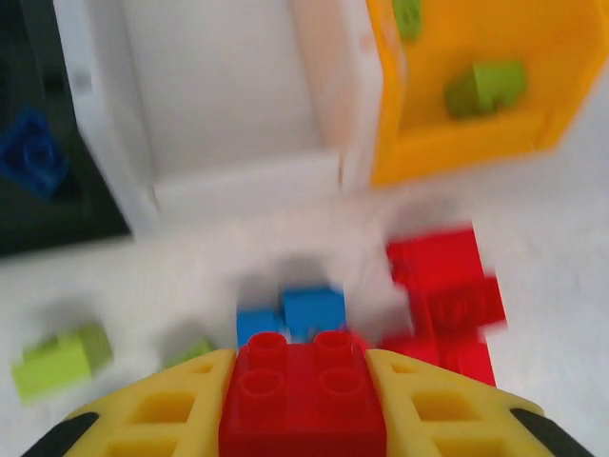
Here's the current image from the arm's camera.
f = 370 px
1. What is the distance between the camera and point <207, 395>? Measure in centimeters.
About 6.8 cm from the camera.
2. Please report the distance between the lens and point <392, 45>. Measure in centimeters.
It's roughly 15.4 cm from the lens.
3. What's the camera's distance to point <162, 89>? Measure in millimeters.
I'd estimate 213 mm.
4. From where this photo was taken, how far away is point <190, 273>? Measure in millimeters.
It's 213 mm away.
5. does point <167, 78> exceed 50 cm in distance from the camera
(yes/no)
no
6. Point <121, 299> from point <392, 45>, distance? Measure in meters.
approx 0.187 m
